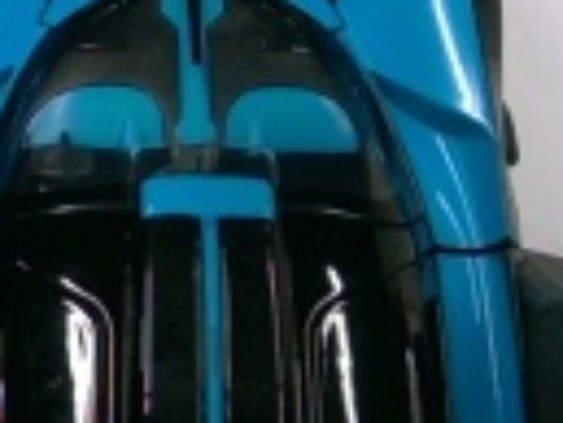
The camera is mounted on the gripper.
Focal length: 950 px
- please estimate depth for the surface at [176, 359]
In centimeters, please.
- 7.3cm
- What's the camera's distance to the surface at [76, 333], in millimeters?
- 75mm
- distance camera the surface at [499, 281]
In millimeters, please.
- 86mm
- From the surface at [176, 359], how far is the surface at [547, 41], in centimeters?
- 8.5cm
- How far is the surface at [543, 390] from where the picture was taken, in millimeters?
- 83mm
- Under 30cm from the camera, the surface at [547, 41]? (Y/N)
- Y
